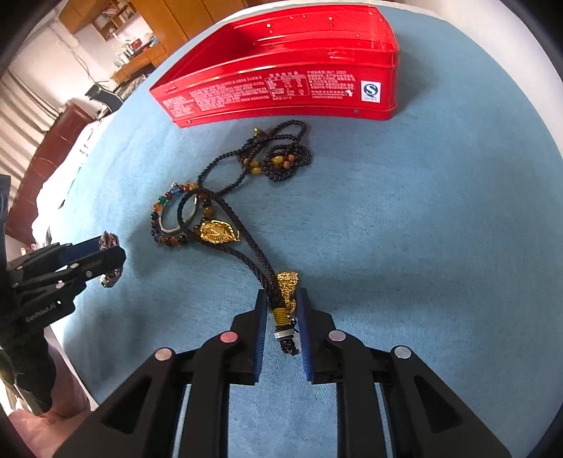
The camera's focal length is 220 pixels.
**Checking: how far is the gold pendant near (218, 231) from my camera right now? In centimeters, please.**
Approximately 14.2 cm.

**closer one? the red tin near (282, 88) / point (192, 359)**
Point (192, 359), by the look of it.

**Which of point (191, 167) and point (102, 266) is at the front, depth-wise?**
The nearer one is point (102, 266).

**what is distance of point (335, 94) to the camera
In centimeters, please.**
I'd say 13.7 cm.

